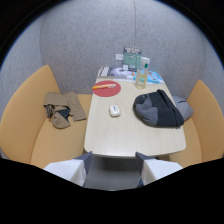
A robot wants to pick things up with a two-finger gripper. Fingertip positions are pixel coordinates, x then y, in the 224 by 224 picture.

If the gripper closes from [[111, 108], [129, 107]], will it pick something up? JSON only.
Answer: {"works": false, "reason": "finger_hits_object"}

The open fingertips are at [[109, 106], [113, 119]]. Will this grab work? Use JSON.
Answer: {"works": true}

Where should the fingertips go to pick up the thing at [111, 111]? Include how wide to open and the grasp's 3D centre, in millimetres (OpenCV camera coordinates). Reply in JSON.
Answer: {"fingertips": [[107, 112], [121, 111]], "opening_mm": 67, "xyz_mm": [11, -3, 387]}

